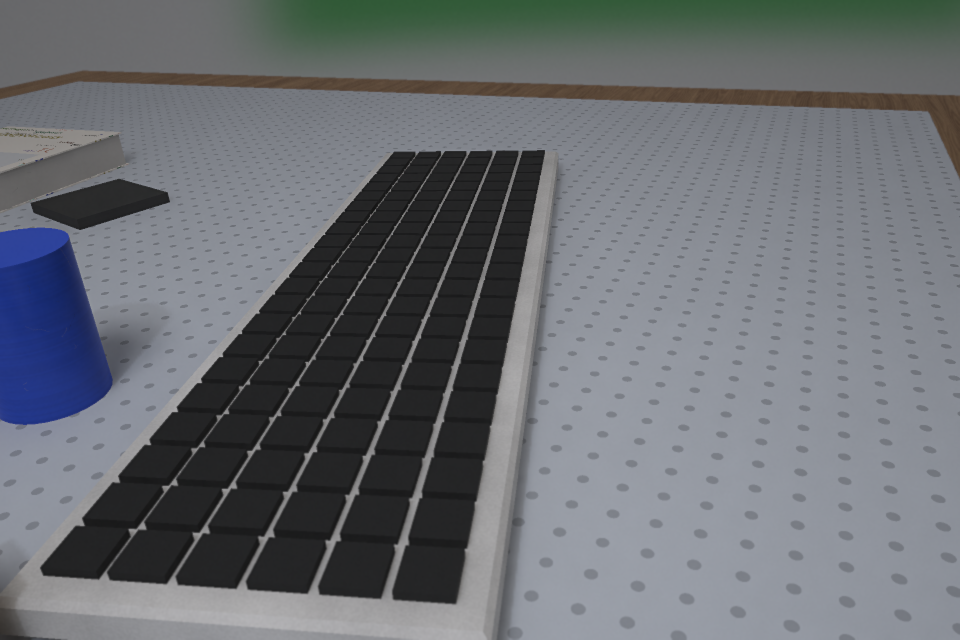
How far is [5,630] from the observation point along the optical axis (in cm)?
20.1

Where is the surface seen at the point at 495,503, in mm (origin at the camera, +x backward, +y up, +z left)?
(-222, -53, -4)

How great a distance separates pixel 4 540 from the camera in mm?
237

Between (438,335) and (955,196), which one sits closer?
(438,335)

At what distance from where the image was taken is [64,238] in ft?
0.955

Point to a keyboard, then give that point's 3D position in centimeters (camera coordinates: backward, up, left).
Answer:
(332, 436), at (-25.0, -3.8, 4.8)

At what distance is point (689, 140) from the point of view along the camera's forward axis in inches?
24.62

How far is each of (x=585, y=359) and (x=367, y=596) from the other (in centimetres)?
15.6

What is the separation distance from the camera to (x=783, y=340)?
0.327 metres

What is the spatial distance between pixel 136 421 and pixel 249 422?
0.208 ft

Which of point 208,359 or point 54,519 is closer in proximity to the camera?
point 54,519

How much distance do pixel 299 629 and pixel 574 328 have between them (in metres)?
0.194

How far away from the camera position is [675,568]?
8.47 inches

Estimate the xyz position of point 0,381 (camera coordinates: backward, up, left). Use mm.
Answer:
(-286, -23, 178)

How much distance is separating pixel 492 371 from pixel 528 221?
0.525 ft

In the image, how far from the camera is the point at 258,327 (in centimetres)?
32.2

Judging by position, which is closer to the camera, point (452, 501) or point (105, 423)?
point (452, 501)

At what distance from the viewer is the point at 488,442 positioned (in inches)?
9.76
